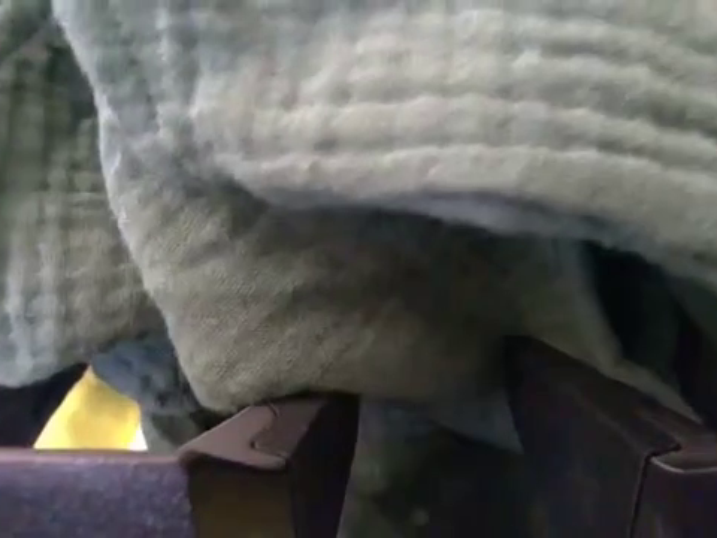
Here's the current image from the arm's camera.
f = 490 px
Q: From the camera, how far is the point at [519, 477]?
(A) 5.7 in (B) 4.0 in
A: B
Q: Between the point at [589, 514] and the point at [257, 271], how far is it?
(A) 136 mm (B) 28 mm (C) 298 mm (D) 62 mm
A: D
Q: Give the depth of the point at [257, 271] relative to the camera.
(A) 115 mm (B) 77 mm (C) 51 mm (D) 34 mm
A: B
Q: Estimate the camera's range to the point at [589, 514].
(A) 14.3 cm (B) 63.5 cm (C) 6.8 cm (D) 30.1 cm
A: C
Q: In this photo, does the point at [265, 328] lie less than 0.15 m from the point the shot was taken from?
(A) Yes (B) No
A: A
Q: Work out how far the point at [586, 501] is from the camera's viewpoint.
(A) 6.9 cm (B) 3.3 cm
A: A
